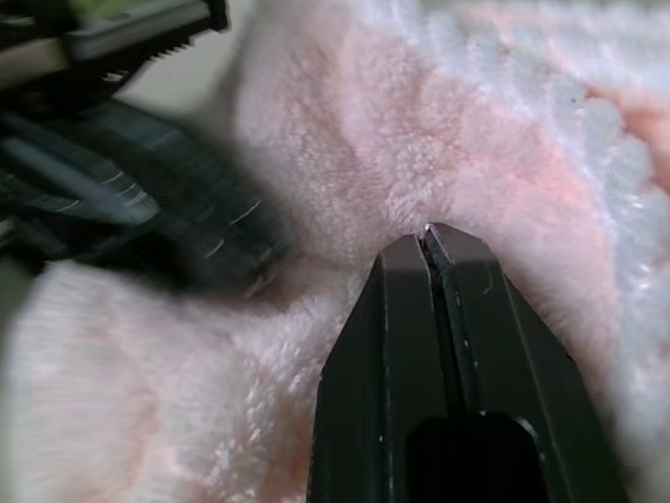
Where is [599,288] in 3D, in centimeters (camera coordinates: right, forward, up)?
(3.6, 7.4, -0.5)

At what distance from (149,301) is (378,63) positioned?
6.2cm

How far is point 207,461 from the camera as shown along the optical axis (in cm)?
7.4

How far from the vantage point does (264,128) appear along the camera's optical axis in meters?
0.115

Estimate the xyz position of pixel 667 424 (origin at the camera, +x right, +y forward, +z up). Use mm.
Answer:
(38, 63, -20)

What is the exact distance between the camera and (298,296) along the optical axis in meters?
0.091

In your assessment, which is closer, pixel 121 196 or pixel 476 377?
pixel 476 377

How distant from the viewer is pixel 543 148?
0.294 feet

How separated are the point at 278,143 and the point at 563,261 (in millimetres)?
60

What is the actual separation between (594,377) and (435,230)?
1.14 inches

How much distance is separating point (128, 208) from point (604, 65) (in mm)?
86

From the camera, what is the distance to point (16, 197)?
0.106 m

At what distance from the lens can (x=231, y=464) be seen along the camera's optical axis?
7.4 centimetres

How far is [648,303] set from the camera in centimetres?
6.8

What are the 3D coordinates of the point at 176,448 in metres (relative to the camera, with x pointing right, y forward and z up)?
(-0.021, 0.077, -0.026)

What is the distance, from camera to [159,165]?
100 millimetres

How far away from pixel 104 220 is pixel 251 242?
2.7 centimetres

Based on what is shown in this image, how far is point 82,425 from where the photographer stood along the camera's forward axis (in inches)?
3.60

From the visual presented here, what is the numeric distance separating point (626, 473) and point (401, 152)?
0.208ft

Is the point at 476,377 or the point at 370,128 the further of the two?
the point at 370,128

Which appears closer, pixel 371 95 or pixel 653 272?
pixel 653 272
